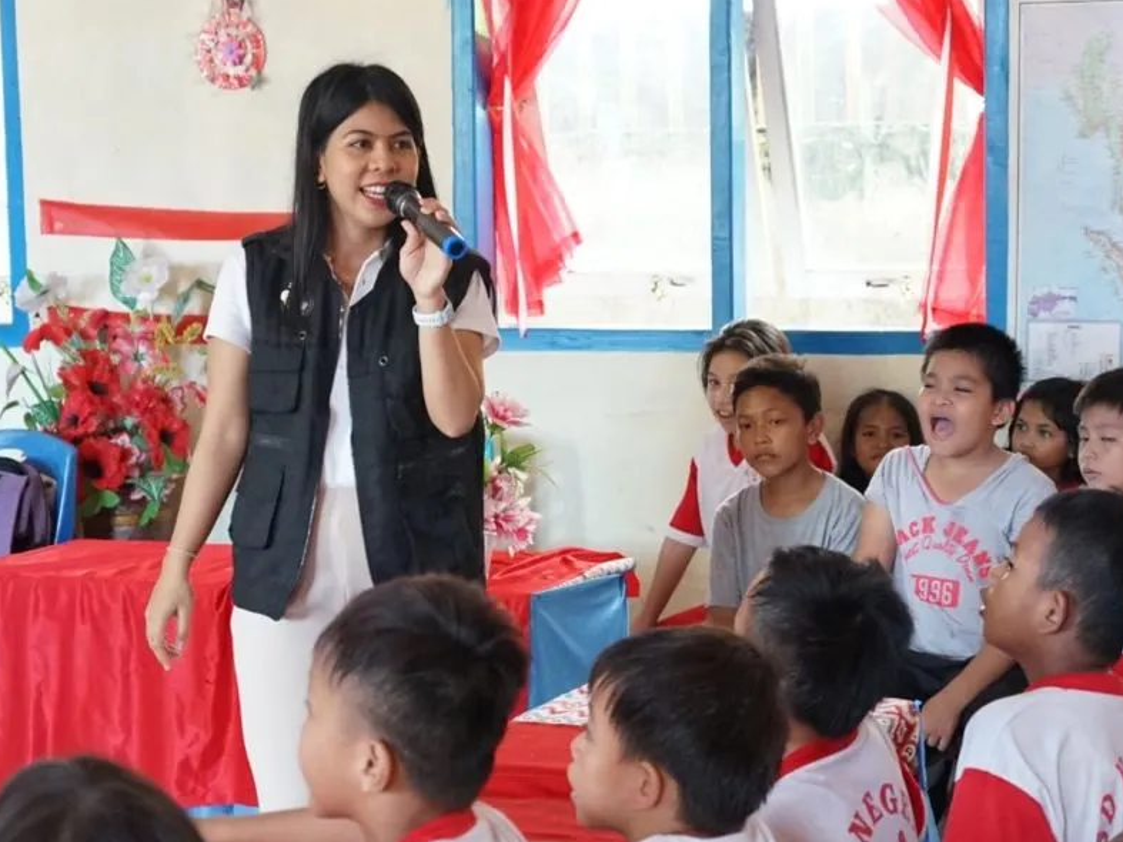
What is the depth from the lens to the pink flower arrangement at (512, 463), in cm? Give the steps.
Opposite edges: (510, 397), (513, 553)
Real size across the line of sight ~ 37.9 cm
Size in pixels = sqrt((513 - 510)**2 + (553 - 397)**2) = 156 px
Focal length ~ 1980 px
Distance from the camera = focal length * real size / size in pixels = 1980 * 37.9 / 156 = 481.0 cm
